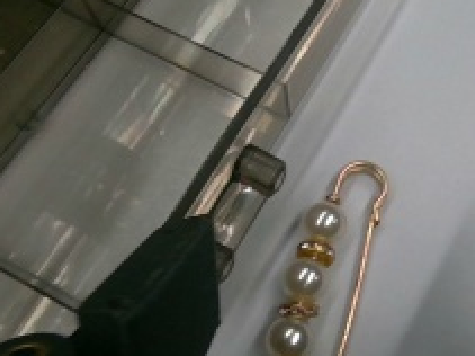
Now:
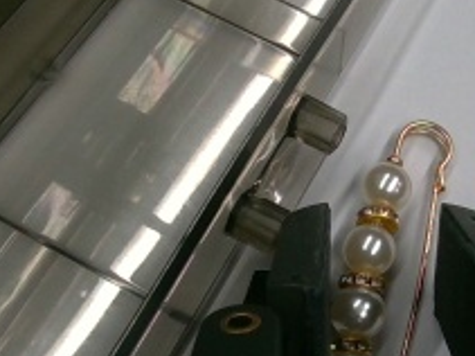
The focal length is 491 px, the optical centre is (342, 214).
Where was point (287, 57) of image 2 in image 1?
[239, 102]
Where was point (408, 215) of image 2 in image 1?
[344, 248]
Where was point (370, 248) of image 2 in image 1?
[304, 280]
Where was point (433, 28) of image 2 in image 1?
[377, 73]
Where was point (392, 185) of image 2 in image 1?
[328, 222]
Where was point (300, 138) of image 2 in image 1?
[242, 183]
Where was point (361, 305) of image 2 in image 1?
[294, 331]
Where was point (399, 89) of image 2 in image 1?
[343, 131]
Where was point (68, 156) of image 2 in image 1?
[48, 198]
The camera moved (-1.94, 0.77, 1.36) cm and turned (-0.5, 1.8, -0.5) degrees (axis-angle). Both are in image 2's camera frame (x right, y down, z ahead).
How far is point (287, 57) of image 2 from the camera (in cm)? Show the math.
Same point in image 1: (239, 102)
Lens distortion: small
With the camera's turn undone = (239, 102) rotated by (0.5, -1.8, 0.5) degrees = (224, 96)
Shift in x = 224 - 287 = -63 px
Pixels from centre = 224 - 342 = -118 px
Depth = (focal length * move right - pixels from centre * move ahead) / shift = (491 * (-1.94) - (-118) * 1.36) / (-63) = (-952.54 - (-160.48)) / (-63) = -792.06 / (-63) = 12.6 cm
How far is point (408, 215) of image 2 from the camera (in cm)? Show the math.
Same point in image 1: (344, 248)
Lens distortion: small
With the camera's turn undone = (344, 248) rotated by (0.5, -1.8, 0.5) degrees = (328, 244)
Shift in x = 328 - 408 = -80 px
Pixels from centre = 328 - 342 = -14 px
Depth = (focal length * move right - pixels from centre * move ahead) / shift = (491 * (-1.94) - (-14) * 1.36) / (-80) = (-952.54 - (-19.04)) / (-80) = -933.5 / (-80) = 11.7 cm
